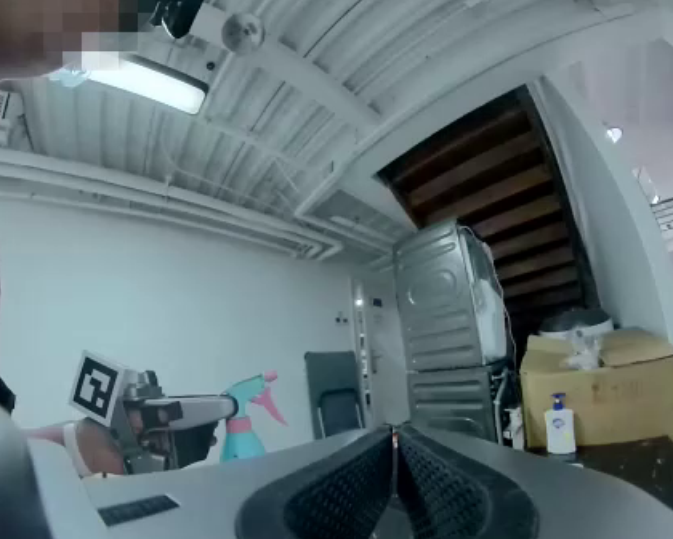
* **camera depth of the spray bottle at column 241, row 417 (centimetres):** 27
